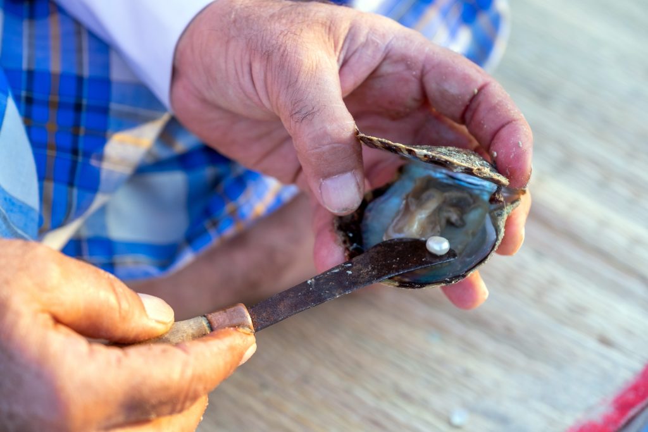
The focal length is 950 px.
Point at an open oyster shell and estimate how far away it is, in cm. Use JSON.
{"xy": [434, 210], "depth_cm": 42.8}
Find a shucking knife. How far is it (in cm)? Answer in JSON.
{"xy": [312, 290], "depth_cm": 35.3}
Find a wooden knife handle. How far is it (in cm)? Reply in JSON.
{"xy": [207, 325], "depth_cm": 33.6}
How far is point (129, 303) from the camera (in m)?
0.321
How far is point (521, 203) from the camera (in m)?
0.414
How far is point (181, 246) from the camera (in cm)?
49.8
